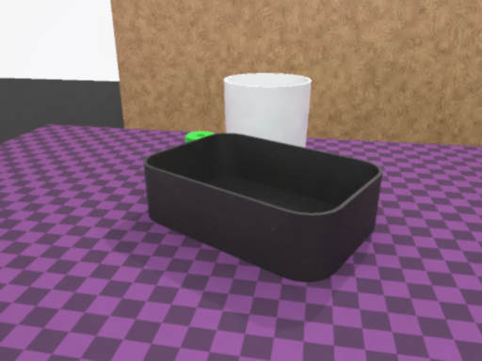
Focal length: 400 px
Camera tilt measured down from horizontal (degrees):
23
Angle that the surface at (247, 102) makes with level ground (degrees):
89
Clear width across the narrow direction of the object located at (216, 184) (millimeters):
111
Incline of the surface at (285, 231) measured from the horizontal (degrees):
90
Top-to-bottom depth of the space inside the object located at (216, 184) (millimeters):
45
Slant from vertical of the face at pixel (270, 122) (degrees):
1
